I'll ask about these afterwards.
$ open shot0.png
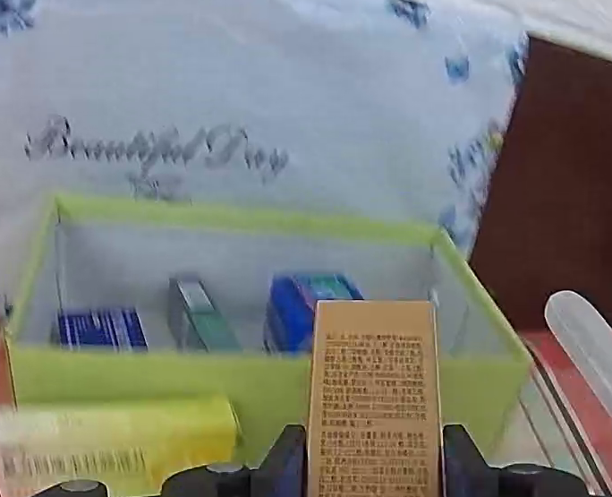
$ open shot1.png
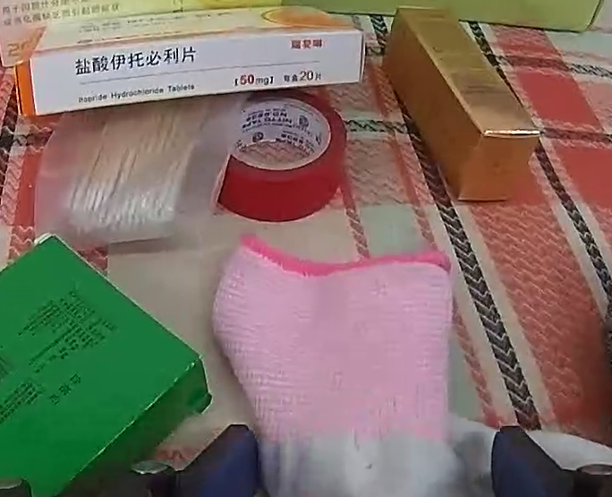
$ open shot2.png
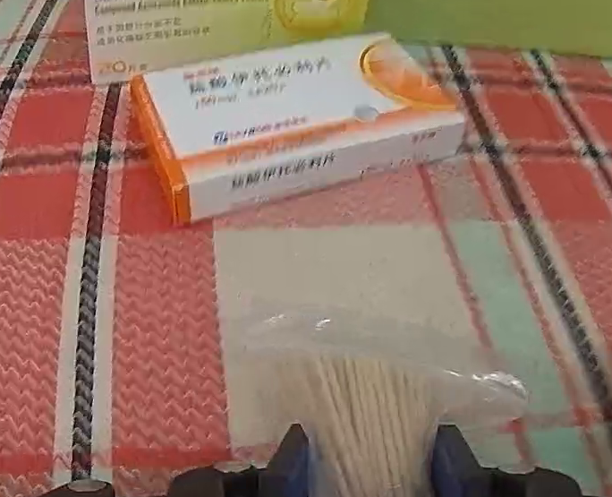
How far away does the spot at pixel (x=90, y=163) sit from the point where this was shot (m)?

0.244 m

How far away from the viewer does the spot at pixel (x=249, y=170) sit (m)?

0.221 m

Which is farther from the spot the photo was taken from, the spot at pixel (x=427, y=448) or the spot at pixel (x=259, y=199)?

The spot at pixel (x=259, y=199)

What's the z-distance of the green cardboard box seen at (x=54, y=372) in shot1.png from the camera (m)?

0.153 m

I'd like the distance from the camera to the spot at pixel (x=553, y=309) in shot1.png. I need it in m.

0.204 m

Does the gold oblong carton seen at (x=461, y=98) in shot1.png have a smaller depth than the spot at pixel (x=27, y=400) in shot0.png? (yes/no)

Yes

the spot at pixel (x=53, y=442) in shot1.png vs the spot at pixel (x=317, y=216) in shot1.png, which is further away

The spot at pixel (x=317, y=216) in shot1.png

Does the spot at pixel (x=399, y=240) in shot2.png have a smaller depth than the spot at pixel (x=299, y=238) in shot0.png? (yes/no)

Yes

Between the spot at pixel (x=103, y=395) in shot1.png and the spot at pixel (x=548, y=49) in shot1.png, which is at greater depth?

The spot at pixel (x=548, y=49) in shot1.png

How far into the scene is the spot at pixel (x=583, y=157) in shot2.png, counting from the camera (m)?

0.272 m

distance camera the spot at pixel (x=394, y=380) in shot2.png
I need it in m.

0.160 m

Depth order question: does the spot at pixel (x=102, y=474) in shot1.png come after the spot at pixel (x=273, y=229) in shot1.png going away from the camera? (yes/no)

No

